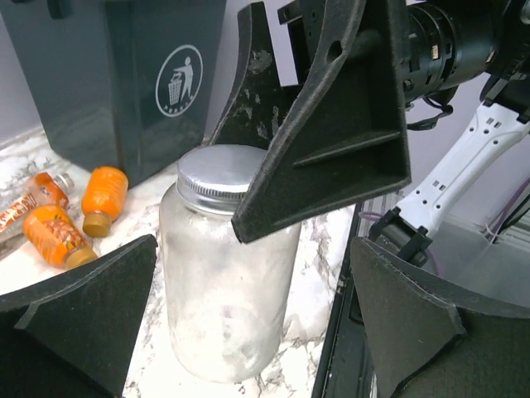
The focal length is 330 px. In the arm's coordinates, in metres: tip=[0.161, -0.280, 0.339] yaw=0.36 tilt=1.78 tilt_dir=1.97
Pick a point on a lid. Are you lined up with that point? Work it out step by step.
Lid: pixel (216, 173)
Where the gripper would land if it went straight down: (253, 244)
Error right in the image ≈ -0.021 m
Error up in the image ≈ 0.019 m
Image right, in the arm's axes = (cos(yaw), sin(yaw)) = (cos(0.36), sin(0.36)) = (0.936, 0.352)
Image up, in the arm's axes = (-sin(yaw), cos(yaw)) = (-0.352, 0.936)
Move = error right × image right + error up × image up = -0.021 × (0.936, 0.352) + 0.019 × (-0.352, 0.936) = (-0.026, 0.010) m
Target = tip + move = (0.161, -0.280) + (-0.026, 0.010) = (0.135, -0.270) m
Length of the move = √((-0.026)² + 0.010²) = 0.028 m
Lined up (within 0.02 m)? 0.028 ≥ 0.02, so no
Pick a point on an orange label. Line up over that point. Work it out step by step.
Orange label: pixel (48, 227)
Where the gripper would land if it went straight down: (253, 244)
Error right in the image ≈ -0.259 m
Error up in the image ≈ 0.229 m
Image right, in the arm's axes = (cos(yaw), sin(yaw)) = (cos(0.36), sin(0.36)) = (0.936, 0.352)
Image up, in the arm's axes = (-sin(yaw), cos(yaw)) = (-0.352, 0.936)
Move = error right × image right + error up × image up = -0.259 × (0.936, 0.352) + 0.229 × (-0.352, 0.936) = (-0.323, 0.123) m
Target = tip + move = (0.161, -0.280) + (-0.323, 0.123) = (-0.162, -0.157) m
Length of the move = √((-0.323)² + 0.123²) = 0.346 m
Already lined up (within 0.02 m)? 0.346 ≥ 0.02, so no
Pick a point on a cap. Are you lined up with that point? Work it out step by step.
Cap: pixel (79, 257)
Where the gripper would land if it went straight down: (253, 244)
Error right in the image ≈ -0.207 m
Error up in the image ≈ 0.201 m, after correcting for the viewing angle (in raw pixels, the point is below the landing spot)
Image right, in the arm's axes = (cos(yaw), sin(yaw)) = (cos(0.36), sin(0.36)) = (0.936, 0.352)
Image up, in the arm's axes = (-sin(yaw), cos(yaw)) = (-0.352, 0.936)
Move = error right × image right + error up × image up = -0.207 × (0.936, 0.352) + 0.201 × (-0.352, 0.936) = (-0.265, 0.115) m
Target = tip + move = (0.161, -0.280) + (-0.265, 0.115) = (-0.104, -0.165) m
Length of the move = √((-0.265)² + 0.115²) = 0.289 m
Lined up (within 0.02 m)? 0.289 ≥ 0.02, so no
